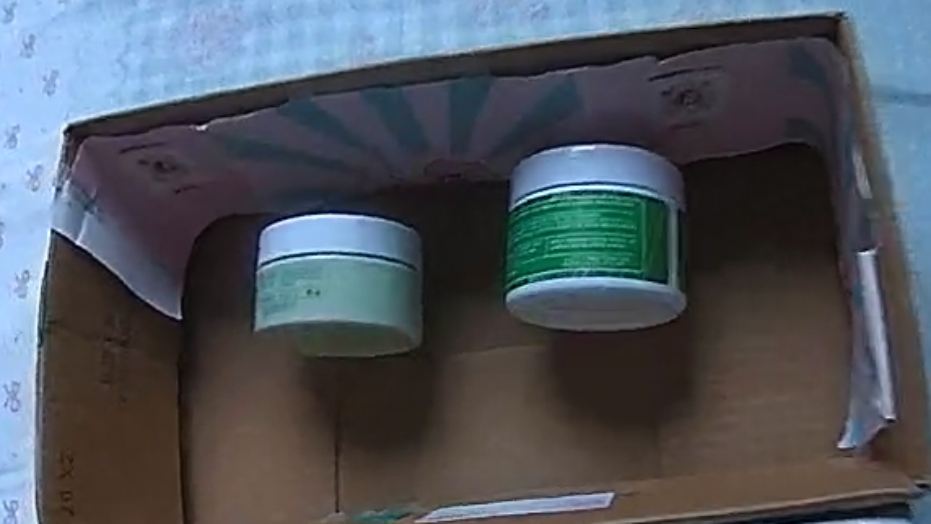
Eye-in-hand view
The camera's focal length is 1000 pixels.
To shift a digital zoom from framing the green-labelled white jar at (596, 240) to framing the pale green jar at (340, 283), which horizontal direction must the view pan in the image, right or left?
left

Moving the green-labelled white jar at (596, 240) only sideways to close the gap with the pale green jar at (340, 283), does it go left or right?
left

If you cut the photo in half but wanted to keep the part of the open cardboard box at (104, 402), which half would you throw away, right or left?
right

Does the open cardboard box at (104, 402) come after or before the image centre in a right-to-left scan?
after

